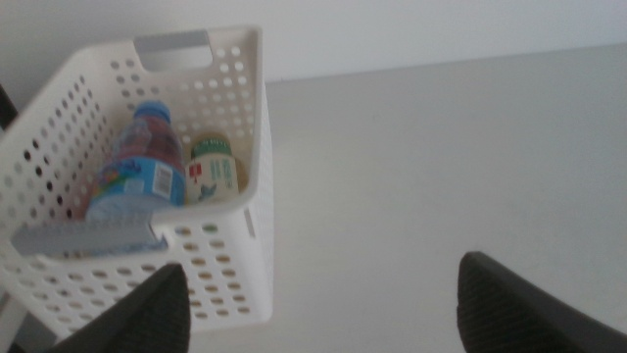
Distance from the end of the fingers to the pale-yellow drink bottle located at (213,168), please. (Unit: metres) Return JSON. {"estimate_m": 0.288}
